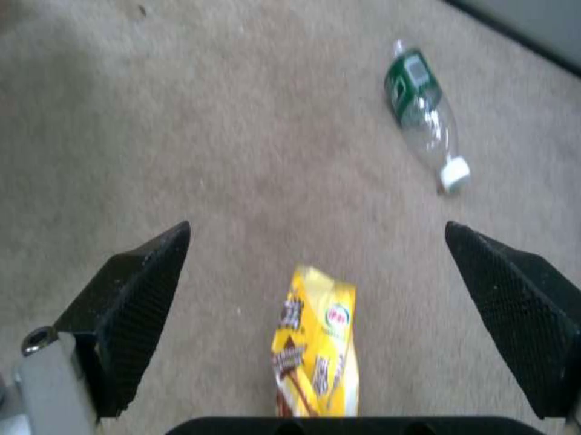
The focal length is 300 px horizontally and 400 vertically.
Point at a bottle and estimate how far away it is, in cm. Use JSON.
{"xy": [420, 106], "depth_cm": 36.5}
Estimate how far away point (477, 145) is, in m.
0.417
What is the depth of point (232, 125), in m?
0.332
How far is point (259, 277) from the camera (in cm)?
26.3
